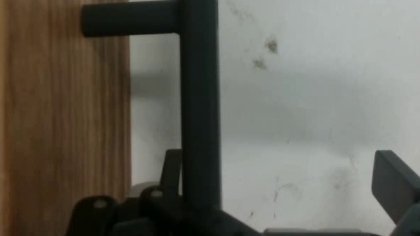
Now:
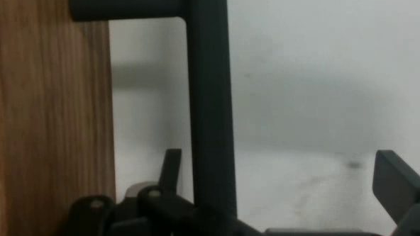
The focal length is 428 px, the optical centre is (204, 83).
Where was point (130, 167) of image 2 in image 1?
[326, 166]
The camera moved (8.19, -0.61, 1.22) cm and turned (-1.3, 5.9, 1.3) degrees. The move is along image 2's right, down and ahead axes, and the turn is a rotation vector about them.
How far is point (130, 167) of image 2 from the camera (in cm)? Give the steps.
Same point in image 1: (326, 166)
Lens distortion: small
With the camera's turn undone = (326, 166) rotated by (1.3, -5.9, -1.3) degrees = (281, 152)
Parallax in x = 281 − 130 = 151 px
Pixels from centre = 281 − 204 = 77 px
Depth = (focal length × move right − pixels from centre × move ahead) / parallax = (428 × 8.19 − 77 × 1.22) / 151 = (3505.32 − 93.94) / 151 = 3411.38 / 151 = 22.6 cm
